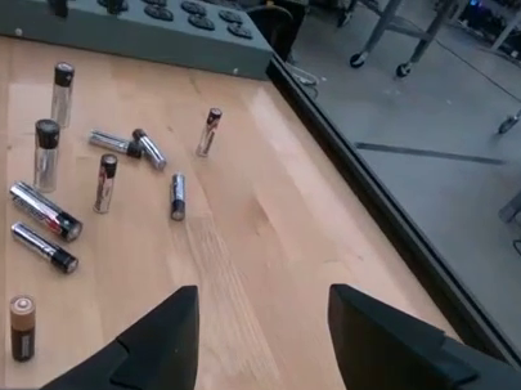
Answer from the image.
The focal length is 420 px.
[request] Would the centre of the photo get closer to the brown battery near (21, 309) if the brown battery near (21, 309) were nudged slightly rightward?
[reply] Yes.
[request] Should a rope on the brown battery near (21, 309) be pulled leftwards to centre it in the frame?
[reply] No.
